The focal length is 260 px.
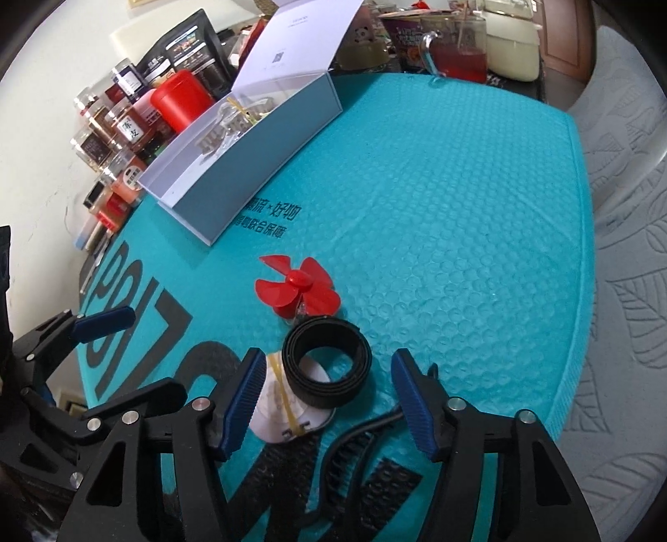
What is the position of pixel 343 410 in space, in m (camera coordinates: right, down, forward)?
(0.006, 0.074, 0.123)

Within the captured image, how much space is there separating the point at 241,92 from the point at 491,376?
1.567 ft

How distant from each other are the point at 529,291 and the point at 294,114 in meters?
0.254

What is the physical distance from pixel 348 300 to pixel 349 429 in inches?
2.94

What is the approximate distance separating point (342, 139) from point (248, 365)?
22.8 centimetres

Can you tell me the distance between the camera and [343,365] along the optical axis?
136mm

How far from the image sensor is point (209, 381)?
6.18 inches

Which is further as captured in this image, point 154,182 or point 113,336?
point 154,182

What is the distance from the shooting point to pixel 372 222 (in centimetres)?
17.5

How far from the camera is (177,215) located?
0.638 ft

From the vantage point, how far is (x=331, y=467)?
105mm

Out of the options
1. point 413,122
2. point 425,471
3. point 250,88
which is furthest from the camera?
point 250,88

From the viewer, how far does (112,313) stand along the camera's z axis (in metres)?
0.137

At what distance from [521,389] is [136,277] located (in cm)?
38.8

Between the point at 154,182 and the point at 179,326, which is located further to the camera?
the point at 154,182

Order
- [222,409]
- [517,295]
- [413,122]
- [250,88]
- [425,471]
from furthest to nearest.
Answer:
[250,88] → [413,122] → [517,295] → [425,471] → [222,409]

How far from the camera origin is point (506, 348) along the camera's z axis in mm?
108

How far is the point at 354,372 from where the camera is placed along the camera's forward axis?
0.105 m

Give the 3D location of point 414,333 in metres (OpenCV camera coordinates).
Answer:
(0.044, 0.033, 0.131)

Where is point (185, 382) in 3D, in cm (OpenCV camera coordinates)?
(-11.5, 8.5, 16.2)

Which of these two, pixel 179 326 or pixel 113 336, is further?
pixel 113 336

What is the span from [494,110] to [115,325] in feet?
1.277

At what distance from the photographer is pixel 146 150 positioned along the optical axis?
373 millimetres
